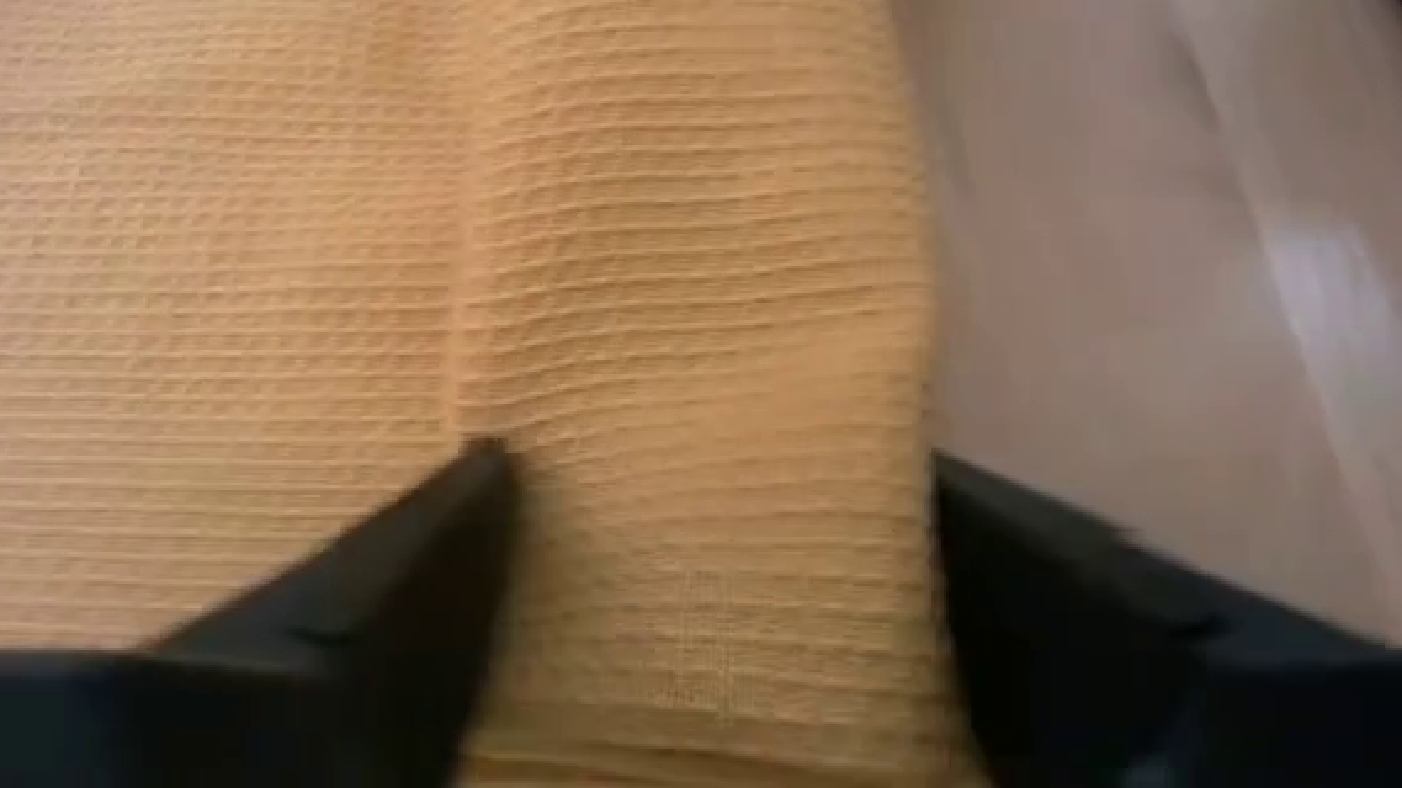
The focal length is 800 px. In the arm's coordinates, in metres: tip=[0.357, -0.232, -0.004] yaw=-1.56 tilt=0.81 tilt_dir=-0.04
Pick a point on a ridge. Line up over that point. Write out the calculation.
Ridge: at (688, 395)
Spot straight below the gripper: (696, 491)
Offset right in the image ~ -0.003 m
Offset up in the image ~ 0.008 m
Image right, in the arm's axes = (cos(yaw), sin(yaw)) = (cos(-1.56), sin(-1.56)) = (0.011, -1.000)
Image up, in the arm's axes = (-sin(yaw), cos(yaw)) = (1.000, 0.011)
Move = offset right * image right + offset up * image up = -0.003 * (0.011, -1.000) + 0.008 * (1.000, 0.011) = (0.008, 0.003) m
New position = tip + move = (0.357, -0.232) + (0.008, 0.003) = (0.365, -0.229) m
Length of the move = sqrt(0.008**2 + 0.003**2) = 0.009 m
Lined up before the move (within 0.02 m)? 0.009 < 0.02, so yes
